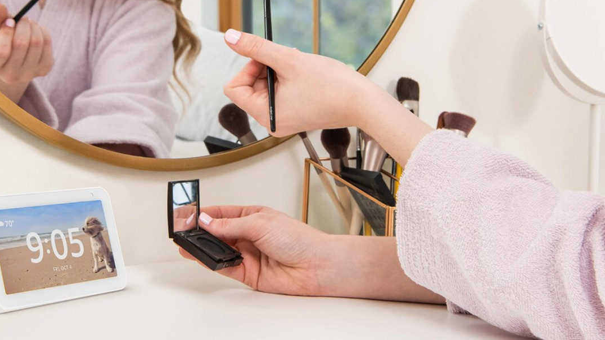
Euclidean distance the makeup brush with white handle at (371, 164) to the makeup brush at (411, 105) ... 10.4 centimetres.
depth of the makeup brush with white handle at (371, 164) ... 87.4 centimetres.
the surface at (74, 232) depth estimate ... 70.7 centimetres.
the clear glass brush box at (350, 198)–the makeup brush holder at (360, 198) distance ... 2.3 centimetres.
the makeup brush at (411, 105) depth (from camera) ... 93.2 centimetres.
sensor-to-makeup brush holder at (360, 198) distance ... 84.8 centimetres.
far object the surface at (389, 67) vs the surface at (198, 28) ... The surface at (389, 67).
depth of the clear glass brush box at (350, 198) ... 86.9 centimetres.
